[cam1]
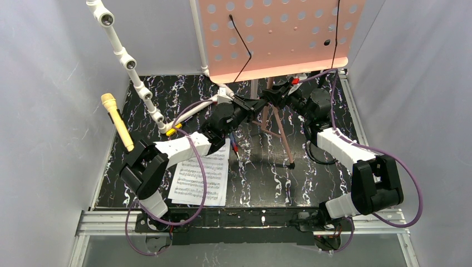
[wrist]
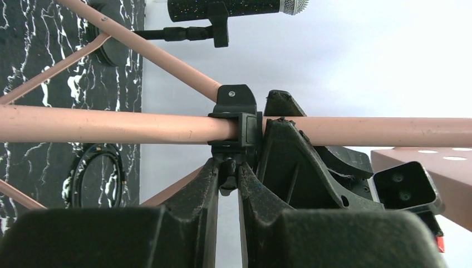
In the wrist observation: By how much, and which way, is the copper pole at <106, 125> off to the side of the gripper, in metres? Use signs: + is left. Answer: 0.05
